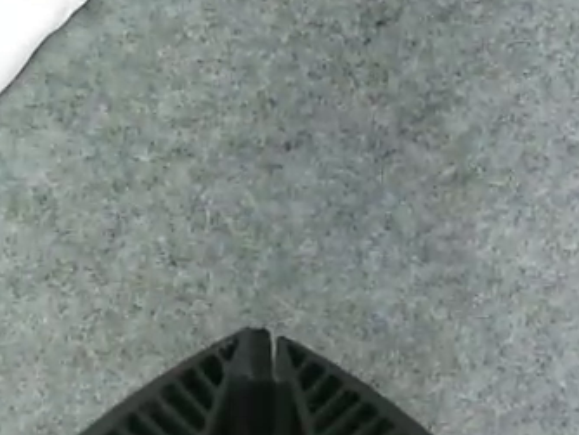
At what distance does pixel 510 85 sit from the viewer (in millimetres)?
278

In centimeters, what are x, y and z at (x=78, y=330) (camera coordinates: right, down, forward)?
(-7.2, 3.9, 27.1)

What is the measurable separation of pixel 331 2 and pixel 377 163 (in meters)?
0.060

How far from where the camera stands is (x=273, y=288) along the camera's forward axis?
27.2cm

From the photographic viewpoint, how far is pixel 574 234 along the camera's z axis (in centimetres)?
27.5

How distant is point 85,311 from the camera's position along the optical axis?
0.890 ft

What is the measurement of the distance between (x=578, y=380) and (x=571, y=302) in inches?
1.08

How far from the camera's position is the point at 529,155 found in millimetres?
277

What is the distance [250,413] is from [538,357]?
17.4 centimetres

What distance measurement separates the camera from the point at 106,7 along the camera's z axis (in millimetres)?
279

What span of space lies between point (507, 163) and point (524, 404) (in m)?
0.085

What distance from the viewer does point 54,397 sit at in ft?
0.884

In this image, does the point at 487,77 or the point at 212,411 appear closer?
the point at 212,411

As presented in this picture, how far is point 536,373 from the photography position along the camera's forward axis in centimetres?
27.0

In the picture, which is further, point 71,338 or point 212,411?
point 71,338

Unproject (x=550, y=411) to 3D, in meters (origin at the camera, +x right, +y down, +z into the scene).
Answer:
(0.091, 0.068, 0.269)

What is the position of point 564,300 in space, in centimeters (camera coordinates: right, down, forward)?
(9.7, 2.9, 27.3)

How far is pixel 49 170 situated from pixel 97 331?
58mm

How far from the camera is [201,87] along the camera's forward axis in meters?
0.277

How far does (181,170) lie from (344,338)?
82 millimetres
